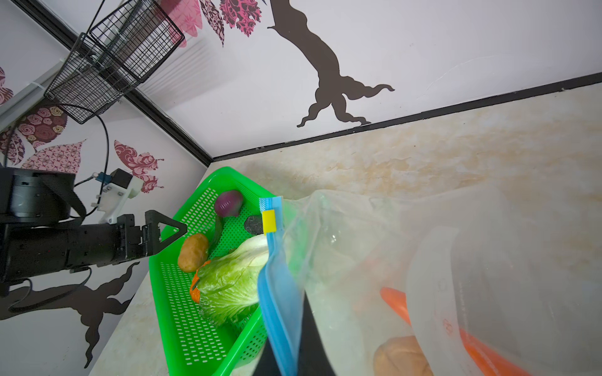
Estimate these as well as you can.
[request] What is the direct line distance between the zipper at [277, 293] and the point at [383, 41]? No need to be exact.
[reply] ~45 centimeters
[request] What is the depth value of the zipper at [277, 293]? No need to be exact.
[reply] ~8 centimeters
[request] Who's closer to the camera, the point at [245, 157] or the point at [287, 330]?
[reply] the point at [287, 330]
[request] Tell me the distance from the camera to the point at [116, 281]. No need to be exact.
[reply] ~62 centimeters
